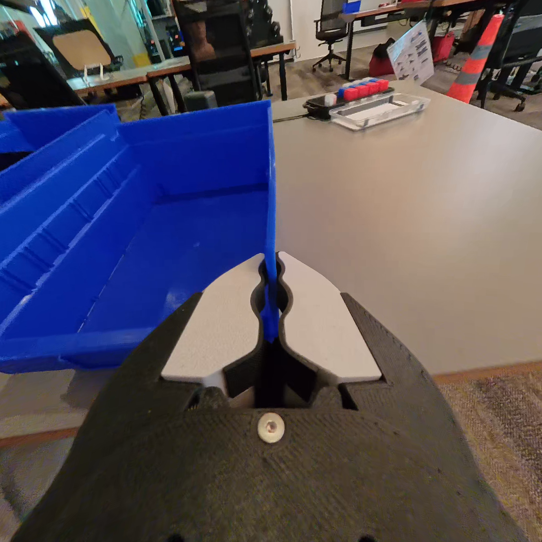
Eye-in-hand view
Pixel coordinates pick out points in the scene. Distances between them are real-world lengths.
The estimated distance from pixel 40,471 to pixel 150,289 is 0.193 meters.
The actual distance between pixel 161,375 and pixel 4,343 is close to 0.152 meters.
The photo places pixel 4,343 at a depth of 0.139 meters.
The depth of pixel 334,201 is 0.301 meters.
Along the camera's viewing axis, pixel 150,289 is 0.238 meters out.
